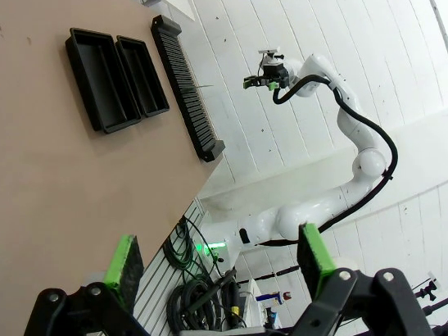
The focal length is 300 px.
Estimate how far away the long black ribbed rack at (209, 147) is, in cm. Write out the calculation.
Physical span ≈ 47.2 cm
Edges: (160, 16), (214, 159)
Span in pixels = √((214 - 160)² + (159 - 16)²) = 153 px
Depth = focal length · physical span / span in pixels = 300 · 47.2 / 153 = 92.5 cm
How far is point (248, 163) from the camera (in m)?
2.158
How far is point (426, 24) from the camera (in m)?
1.710
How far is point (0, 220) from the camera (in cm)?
23.7
